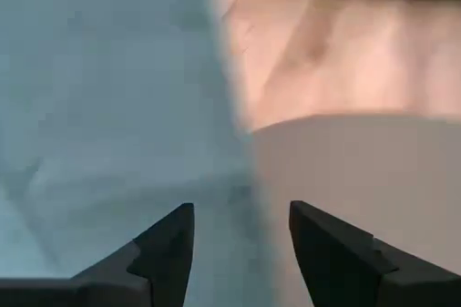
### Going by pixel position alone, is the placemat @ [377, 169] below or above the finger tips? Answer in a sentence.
In the image, the placemat @ [377, 169] is above the finger tips.

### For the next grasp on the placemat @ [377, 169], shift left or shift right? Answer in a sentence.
I'd say right.

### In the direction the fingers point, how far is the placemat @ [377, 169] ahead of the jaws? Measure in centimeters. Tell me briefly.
Estimated 10.0 centimetres.

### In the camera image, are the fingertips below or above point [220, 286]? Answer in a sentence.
In the camera image, the fingertips are above point [220, 286].

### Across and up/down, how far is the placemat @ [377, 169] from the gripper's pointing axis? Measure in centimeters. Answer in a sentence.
It's 10.6 centimetres right and 2.1 centimetres down in the gripper's frame.

